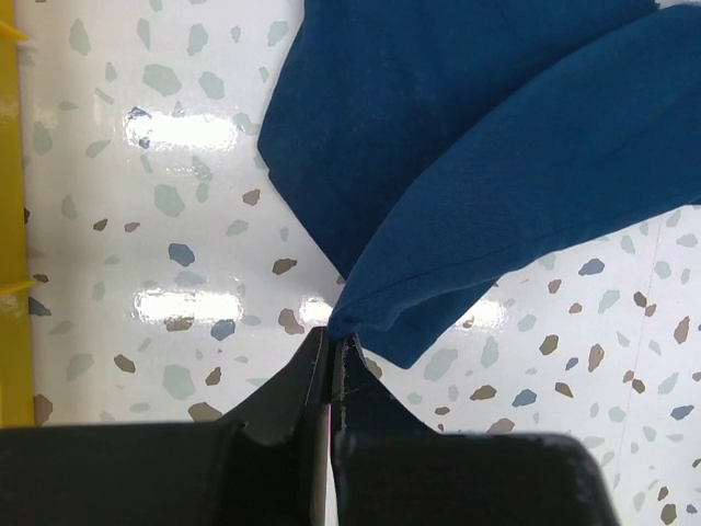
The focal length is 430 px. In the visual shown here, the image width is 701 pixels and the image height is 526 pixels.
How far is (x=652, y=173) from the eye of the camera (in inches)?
10.48

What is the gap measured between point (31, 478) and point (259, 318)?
23.5 centimetres

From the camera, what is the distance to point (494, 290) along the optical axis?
283 mm

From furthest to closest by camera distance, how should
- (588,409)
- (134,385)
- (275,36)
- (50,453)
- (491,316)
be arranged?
(588,409) → (491,316) → (134,385) → (275,36) → (50,453)

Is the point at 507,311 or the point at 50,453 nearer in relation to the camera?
the point at 50,453

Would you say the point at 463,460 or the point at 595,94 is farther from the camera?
the point at 595,94

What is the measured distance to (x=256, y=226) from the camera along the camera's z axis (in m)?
0.252

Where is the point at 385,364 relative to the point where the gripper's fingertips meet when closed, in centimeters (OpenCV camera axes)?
(2.6, 3.9, 13.1)

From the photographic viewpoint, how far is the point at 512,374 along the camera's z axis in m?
0.296

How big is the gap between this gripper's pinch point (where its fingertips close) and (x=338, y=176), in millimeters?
129

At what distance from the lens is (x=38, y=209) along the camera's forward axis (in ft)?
0.762

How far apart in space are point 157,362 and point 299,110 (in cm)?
17.1

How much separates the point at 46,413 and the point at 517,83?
34.4cm

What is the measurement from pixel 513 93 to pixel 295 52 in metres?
0.124

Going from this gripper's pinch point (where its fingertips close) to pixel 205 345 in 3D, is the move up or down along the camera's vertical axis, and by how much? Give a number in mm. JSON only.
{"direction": "down", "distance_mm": 24}

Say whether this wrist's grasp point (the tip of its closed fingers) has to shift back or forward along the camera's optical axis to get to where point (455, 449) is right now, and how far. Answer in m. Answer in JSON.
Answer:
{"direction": "back", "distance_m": 0.116}

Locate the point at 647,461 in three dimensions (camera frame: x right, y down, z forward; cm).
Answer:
(22.5, 15.1, 32.8)

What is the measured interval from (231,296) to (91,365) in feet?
0.301

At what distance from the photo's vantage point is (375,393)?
0.289 ft

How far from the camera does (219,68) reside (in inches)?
9.23

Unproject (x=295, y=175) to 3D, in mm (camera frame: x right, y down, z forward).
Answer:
(-36, -53, 248)

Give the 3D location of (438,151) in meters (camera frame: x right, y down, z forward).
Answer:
(0.049, -0.069, 0.258)

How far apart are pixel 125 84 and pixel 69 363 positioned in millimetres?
162

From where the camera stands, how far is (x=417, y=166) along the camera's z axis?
257 millimetres

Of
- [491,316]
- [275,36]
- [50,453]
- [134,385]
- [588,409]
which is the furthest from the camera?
[588,409]

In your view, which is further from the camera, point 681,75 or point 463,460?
point 681,75

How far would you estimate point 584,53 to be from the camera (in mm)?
239
